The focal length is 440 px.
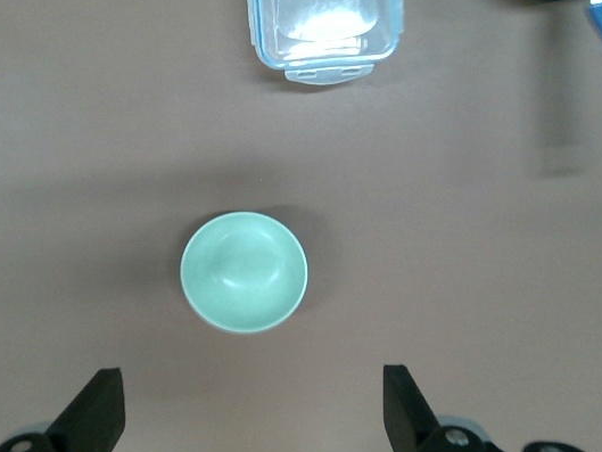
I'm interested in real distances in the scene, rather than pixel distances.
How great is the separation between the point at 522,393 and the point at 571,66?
1.291 ft

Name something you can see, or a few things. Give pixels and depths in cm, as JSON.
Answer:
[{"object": "green bowl", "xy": [242, 271], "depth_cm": 51.0}]

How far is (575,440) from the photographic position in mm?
590

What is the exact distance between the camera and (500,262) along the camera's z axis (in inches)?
20.68

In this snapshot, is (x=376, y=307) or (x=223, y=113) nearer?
(x=223, y=113)

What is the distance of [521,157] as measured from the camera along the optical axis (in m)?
0.50

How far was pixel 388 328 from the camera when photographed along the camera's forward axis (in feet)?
1.77

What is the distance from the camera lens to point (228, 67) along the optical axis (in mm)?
456

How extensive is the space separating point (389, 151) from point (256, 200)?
0.515 feet

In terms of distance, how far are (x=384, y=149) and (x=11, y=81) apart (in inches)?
15.97

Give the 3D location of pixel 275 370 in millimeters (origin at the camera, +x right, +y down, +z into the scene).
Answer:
(-31, 177, 545)

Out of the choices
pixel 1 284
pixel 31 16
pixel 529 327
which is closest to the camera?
pixel 31 16

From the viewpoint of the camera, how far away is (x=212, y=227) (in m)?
0.48

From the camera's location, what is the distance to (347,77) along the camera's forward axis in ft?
1.36

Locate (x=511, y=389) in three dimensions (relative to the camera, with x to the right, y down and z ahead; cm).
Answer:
(26.4, 20.6, 56.7)

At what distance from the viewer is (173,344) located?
20.88 inches

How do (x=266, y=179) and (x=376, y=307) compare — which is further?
(x=376, y=307)

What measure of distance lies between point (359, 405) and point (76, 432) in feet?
1.63
